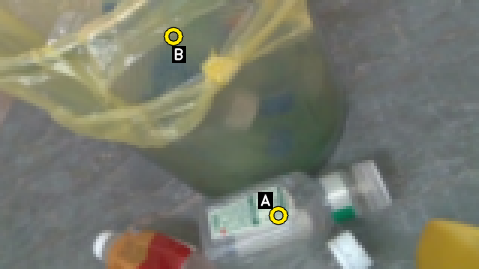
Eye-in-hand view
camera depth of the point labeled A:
14 in
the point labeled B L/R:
left
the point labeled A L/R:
right
